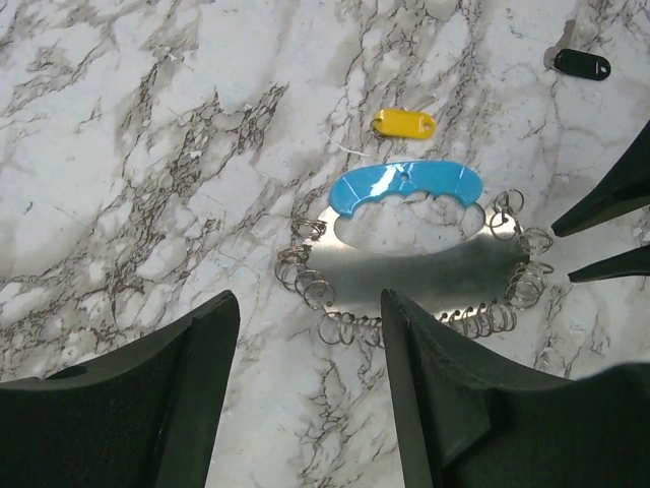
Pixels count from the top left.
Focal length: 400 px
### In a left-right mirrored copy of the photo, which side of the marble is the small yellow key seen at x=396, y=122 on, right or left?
Left.

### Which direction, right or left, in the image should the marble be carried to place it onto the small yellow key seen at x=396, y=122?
Right.

